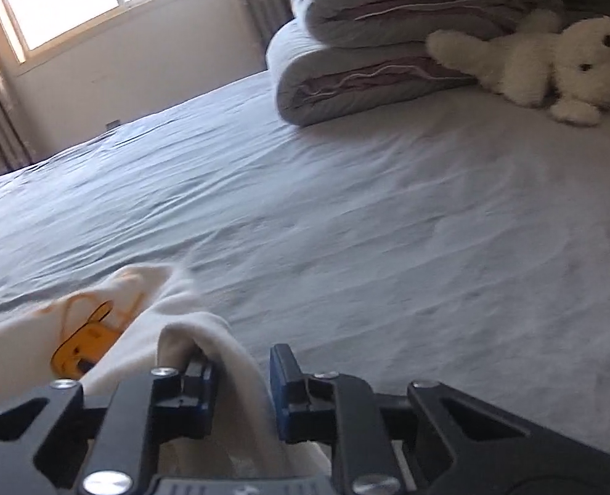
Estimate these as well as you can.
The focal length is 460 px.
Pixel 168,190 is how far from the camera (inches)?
Approximately 28.5 inches.
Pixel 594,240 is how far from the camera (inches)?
Approximately 12.9 inches.
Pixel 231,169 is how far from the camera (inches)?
Approximately 28.2 inches.
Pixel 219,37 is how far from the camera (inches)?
Approximately 90.6 inches.
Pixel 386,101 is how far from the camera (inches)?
Approximately 30.5 inches.
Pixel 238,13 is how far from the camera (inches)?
Approximately 88.7 inches.
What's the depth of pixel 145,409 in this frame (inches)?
Its depth is about 3.0 inches.
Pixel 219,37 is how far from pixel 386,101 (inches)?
About 73.7 inches, straight-line.
